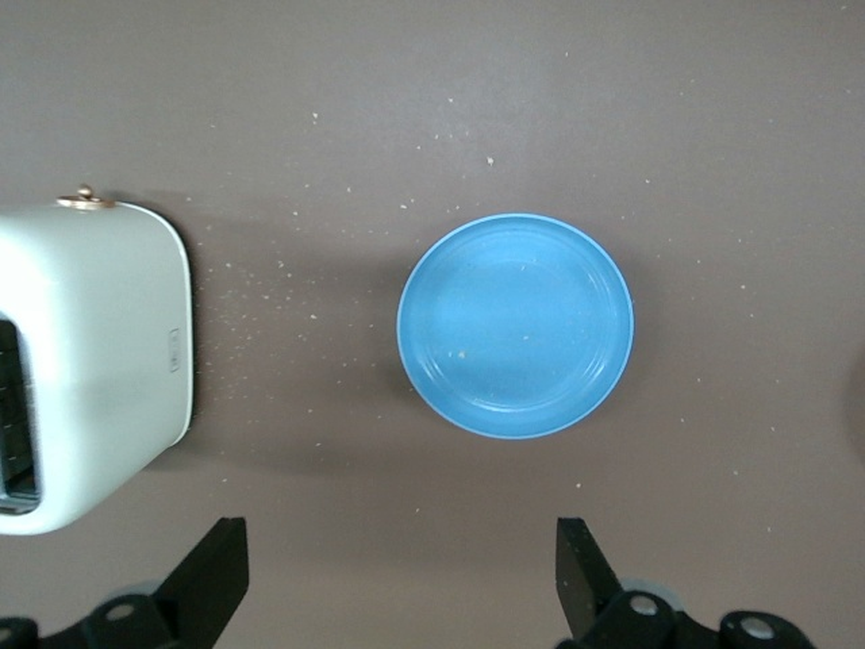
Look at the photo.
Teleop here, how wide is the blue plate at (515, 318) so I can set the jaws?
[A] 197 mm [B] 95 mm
[A]
